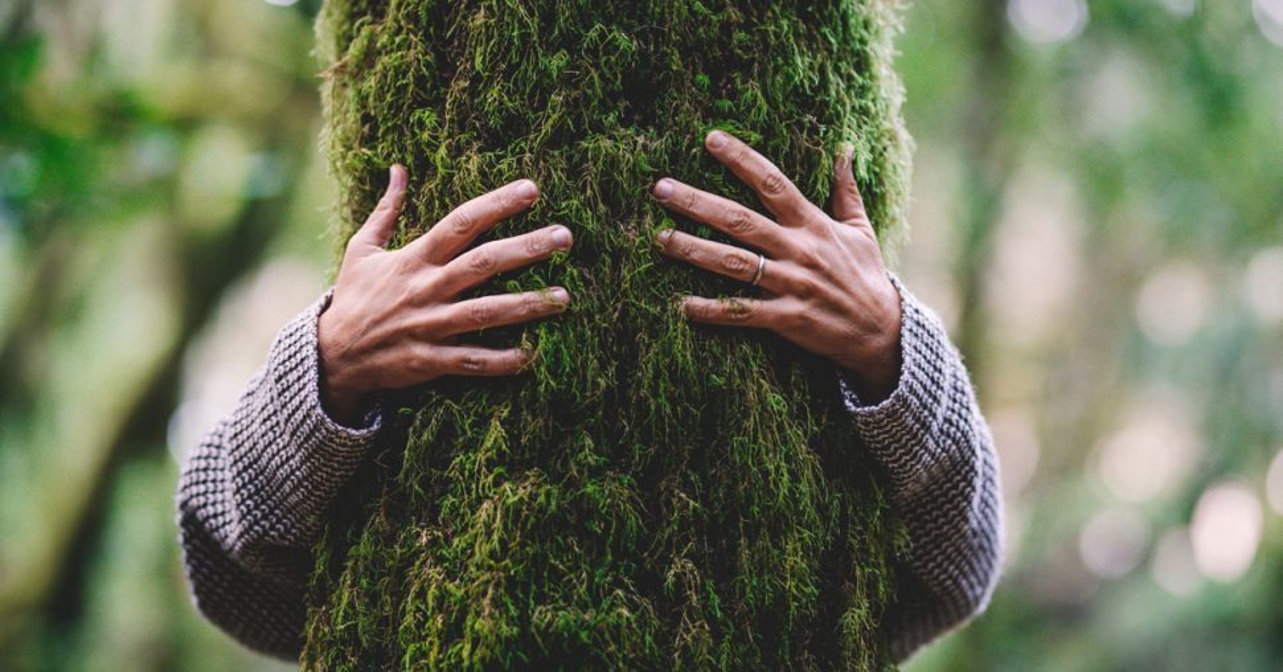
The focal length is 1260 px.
### i need the depth for the gray knit sweater
(in m) Use a full sentence.
The camera depth at the gray knit sweater is 0.740 metres.

